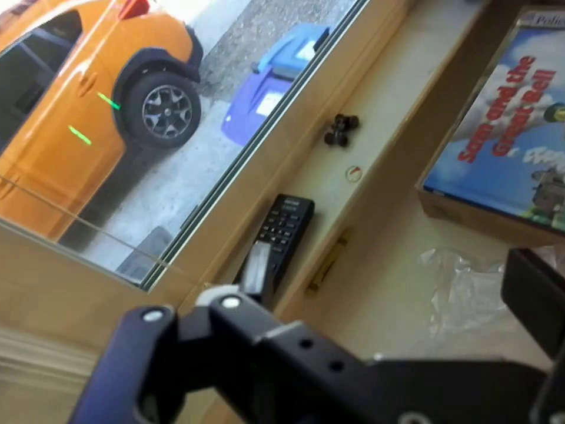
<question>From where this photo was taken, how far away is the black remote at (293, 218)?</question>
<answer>About 42.1 centimeters.</answer>
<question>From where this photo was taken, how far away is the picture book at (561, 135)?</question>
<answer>About 35.4 centimeters.</answer>
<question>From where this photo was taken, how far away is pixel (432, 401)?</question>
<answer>About 7.8 centimeters.</answer>
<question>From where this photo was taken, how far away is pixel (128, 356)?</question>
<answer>About 9.5 centimeters.</answer>
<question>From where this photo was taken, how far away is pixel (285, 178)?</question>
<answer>About 47.3 centimeters.</answer>
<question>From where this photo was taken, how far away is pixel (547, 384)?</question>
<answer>About 7.4 centimeters.</answer>
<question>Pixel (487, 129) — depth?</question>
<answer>About 39.3 centimeters.</answer>
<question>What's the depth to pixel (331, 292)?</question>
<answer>About 46.6 centimeters.</answer>
